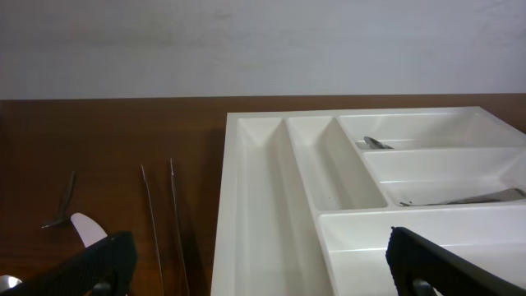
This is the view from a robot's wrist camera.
Question: Is the gripper's right side, from the camera's view, the side facing the thin metal utensil at (141, 164)?
Answer: no

Question: If the gripper moved sideways into the thin metal utensil at (141, 164), which side of the gripper, right or left, would lead into the contact, as the camera sees it?
Answer: left

